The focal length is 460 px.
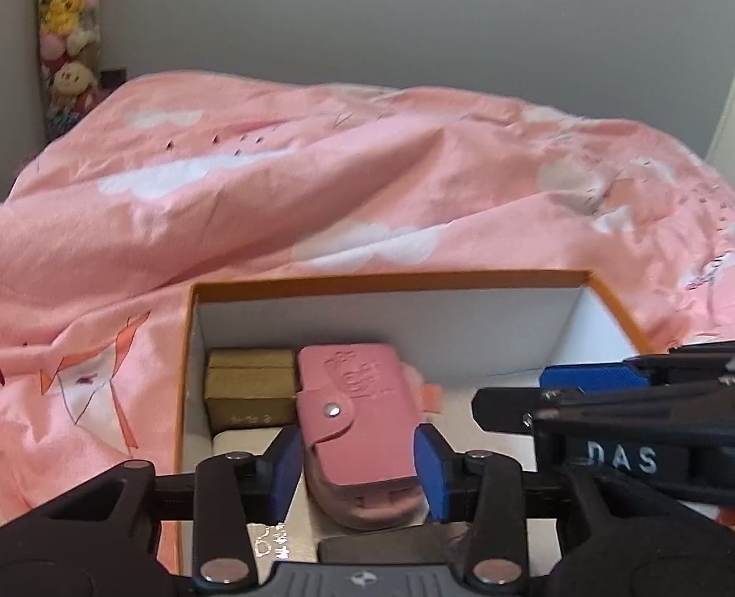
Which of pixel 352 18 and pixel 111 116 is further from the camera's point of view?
pixel 352 18

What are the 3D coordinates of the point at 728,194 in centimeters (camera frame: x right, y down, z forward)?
(97.8, -29.8, 95.9)

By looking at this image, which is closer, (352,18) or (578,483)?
(578,483)

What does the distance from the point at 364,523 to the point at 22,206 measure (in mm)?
413

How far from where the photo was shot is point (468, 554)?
62 millimetres

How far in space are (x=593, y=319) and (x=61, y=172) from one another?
661 millimetres

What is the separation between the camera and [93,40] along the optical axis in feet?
4.729

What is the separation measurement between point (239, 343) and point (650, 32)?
7.602 feet

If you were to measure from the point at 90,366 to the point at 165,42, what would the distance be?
182.5 cm

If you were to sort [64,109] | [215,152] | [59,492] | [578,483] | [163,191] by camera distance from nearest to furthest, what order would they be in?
[578,483] < [59,492] < [163,191] < [215,152] < [64,109]

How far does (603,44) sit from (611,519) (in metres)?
2.257

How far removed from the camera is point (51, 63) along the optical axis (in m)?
1.377

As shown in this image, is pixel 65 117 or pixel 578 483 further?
pixel 65 117

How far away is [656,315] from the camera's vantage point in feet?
1.433

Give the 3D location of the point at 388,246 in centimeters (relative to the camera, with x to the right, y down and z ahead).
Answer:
(1.9, -4.9, 43.2)

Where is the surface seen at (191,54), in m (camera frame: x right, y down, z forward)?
(-0.728, -1.029, 1.654)

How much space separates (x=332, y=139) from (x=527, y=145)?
0.865 ft

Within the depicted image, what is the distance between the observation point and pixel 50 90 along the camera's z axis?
144.5cm

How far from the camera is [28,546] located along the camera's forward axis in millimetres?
51

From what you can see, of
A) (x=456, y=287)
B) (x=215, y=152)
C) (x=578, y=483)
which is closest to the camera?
(x=578, y=483)

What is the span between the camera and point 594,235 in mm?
499

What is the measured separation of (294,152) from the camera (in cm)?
45.5

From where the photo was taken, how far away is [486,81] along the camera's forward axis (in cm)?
181.3
